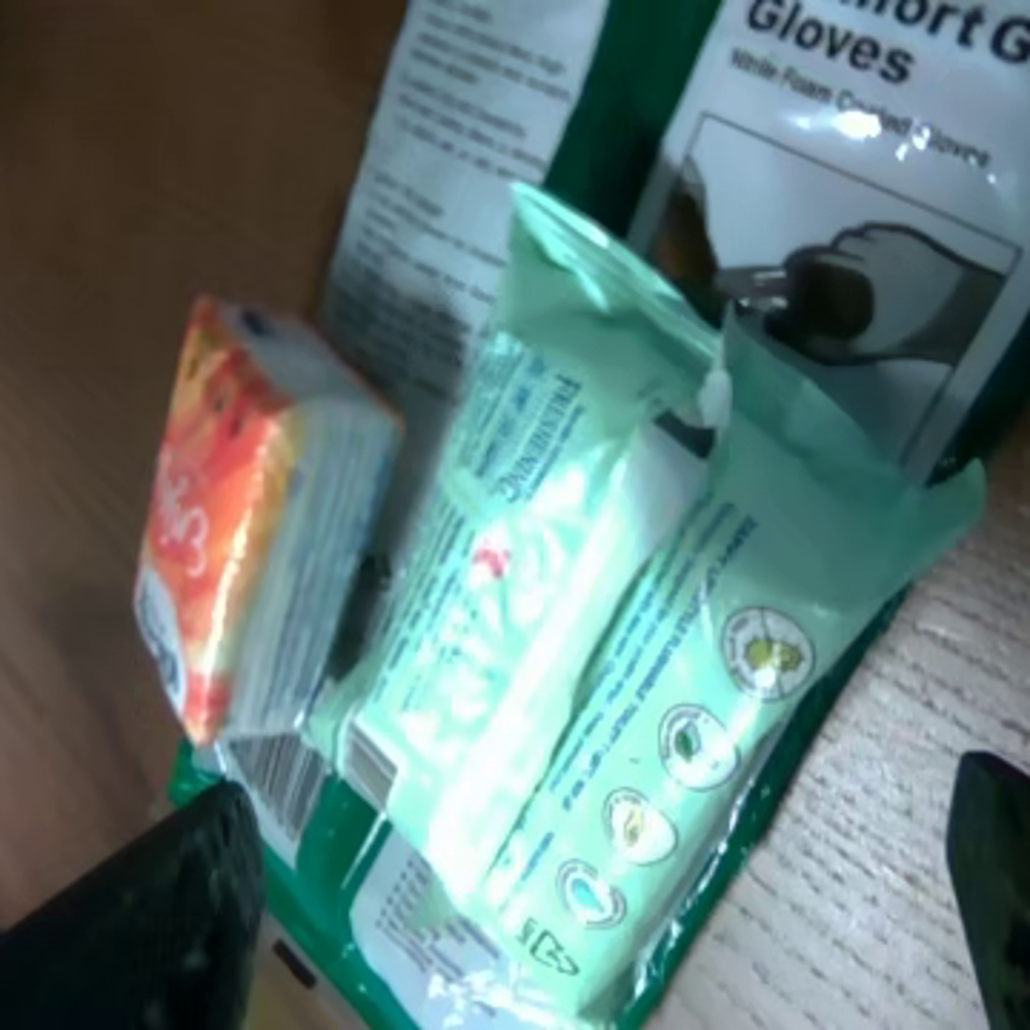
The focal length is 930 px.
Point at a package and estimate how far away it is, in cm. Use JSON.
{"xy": [281, 433], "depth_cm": 15.8}
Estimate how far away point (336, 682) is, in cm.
18.9
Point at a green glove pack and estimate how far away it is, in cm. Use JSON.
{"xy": [879, 170], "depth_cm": 12.7}
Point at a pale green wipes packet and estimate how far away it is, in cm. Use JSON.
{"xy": [567, 490], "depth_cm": 13.0}
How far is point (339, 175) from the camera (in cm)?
20.3
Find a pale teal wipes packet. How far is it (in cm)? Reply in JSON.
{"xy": [808, 533], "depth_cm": 11.7}
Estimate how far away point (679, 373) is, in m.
0.129
